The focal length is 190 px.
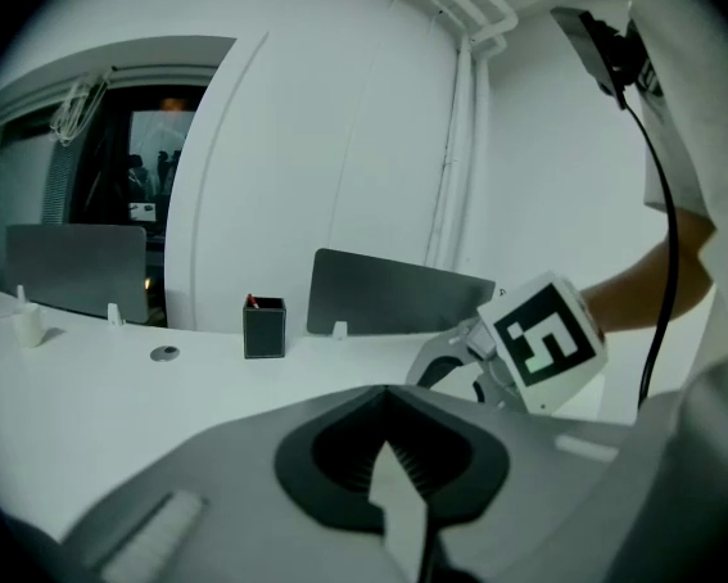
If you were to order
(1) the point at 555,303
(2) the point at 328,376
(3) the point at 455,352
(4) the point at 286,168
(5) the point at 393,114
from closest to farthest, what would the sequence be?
(1) the point at 555,303
(3) the point at 455,352
(2) the point at 328,376
(4) the point at 286,168
(5) the point at 393,114

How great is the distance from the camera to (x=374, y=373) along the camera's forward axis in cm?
42.0

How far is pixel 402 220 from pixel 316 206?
0.382 metres

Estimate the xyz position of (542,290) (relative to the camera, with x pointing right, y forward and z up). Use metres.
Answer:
(0.114, 0.096, 0.000)

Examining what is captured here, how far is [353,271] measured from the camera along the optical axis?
514 mm

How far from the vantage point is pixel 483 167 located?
0.882m

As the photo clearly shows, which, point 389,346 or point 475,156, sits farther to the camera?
point 475,156

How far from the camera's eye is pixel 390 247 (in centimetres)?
82.8

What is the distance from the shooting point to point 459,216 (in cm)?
93.9

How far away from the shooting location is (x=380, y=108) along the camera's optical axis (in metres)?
0.635

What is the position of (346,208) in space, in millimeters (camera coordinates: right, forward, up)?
(-71, 700, 316)

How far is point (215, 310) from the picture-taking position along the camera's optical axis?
584mm

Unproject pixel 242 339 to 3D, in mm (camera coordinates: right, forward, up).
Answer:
(-309, 444, -122)

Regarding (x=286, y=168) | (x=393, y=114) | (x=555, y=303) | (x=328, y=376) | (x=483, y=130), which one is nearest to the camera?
(x=555, y=303)

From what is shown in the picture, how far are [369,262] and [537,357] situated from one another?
458mm

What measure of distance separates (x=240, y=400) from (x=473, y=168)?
1.342 m

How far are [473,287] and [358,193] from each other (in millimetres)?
595

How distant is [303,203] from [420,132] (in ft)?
2.184

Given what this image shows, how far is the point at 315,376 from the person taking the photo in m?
0.371

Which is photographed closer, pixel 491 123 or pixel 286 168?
pixel 286 168

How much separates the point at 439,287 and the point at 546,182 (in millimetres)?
843

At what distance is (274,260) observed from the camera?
638 mm

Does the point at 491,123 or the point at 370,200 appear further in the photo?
the point at 491,123
